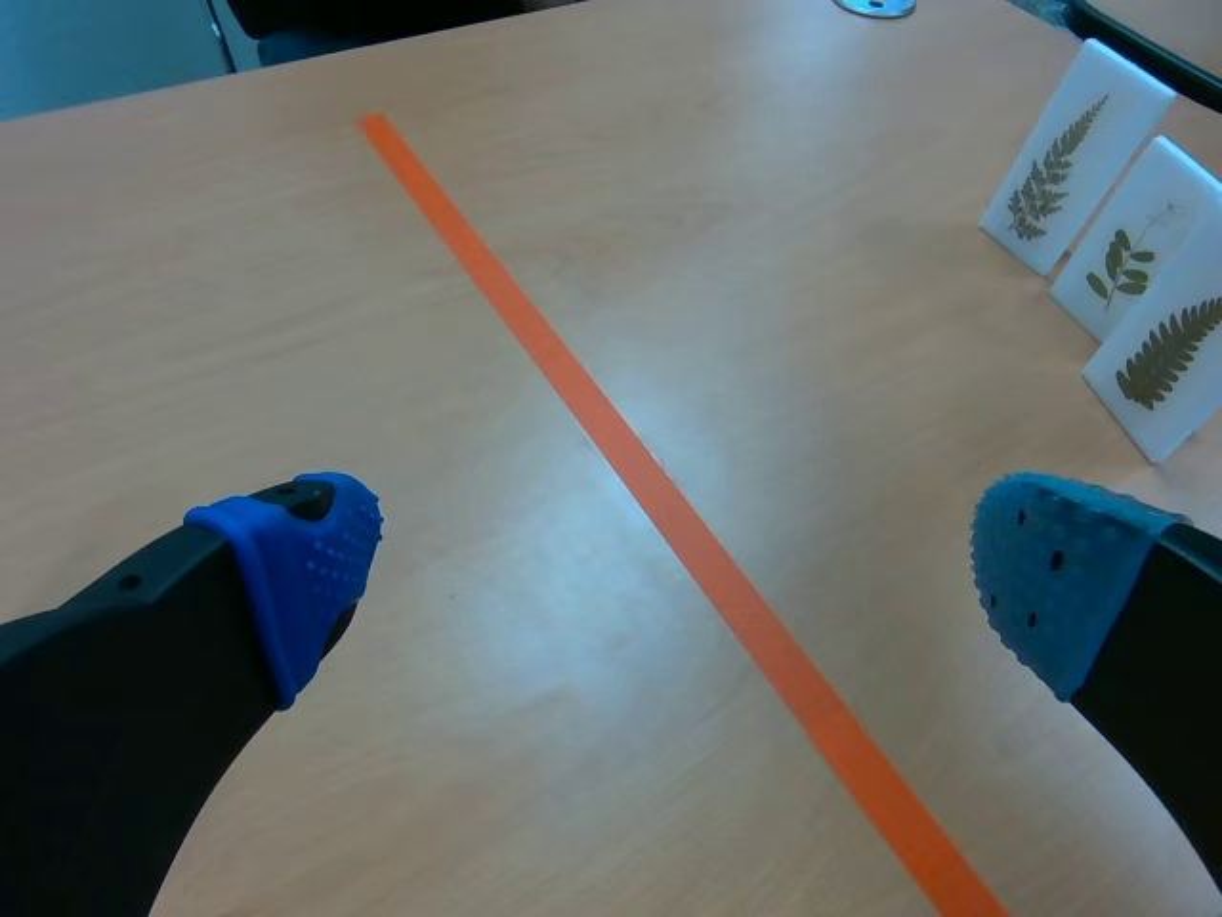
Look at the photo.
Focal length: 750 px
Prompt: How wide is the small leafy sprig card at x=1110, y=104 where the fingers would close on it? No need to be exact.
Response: 2 in

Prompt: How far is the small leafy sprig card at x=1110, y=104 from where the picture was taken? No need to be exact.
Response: 15 in

